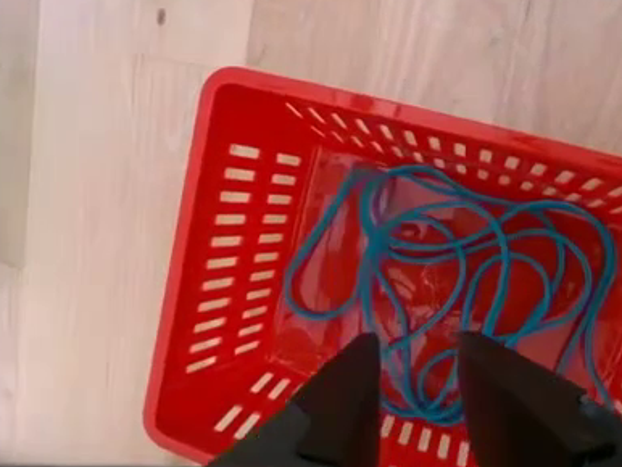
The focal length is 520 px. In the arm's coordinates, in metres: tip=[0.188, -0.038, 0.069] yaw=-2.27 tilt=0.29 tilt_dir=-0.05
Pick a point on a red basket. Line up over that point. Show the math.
Red basket: pixel (234, 219)
Spot straight below the gripper: (435, 298)
Error right in the image ~ -0.061 m
Error up in the image ~ 0.029 m
Image right, in the arm's axes = (cos(yaw), sin(yaw)) = (cos(-2.27), sin(-2.27)) = (-0.644, -0.765)
Image up, in the arm's axes = (-sin(yaw), cos(yaw)) = (0.765, -0.644)
Move = error right * image right + error up * image up = -0.061 * (-0.644, -0.765) + 0.029 * (0.765, -0.644) = (0.061, 0.028) m
Goal = tip + move = (0.188, -0.038) + (0.061, 0.028) = (0.249, -0.010) m
Distance to move = sqrt(0.061**2 + 0.028**2) = 0.067 m
Lined up before moving (within 0.02 m)? 0.067 >= 0.02, so no
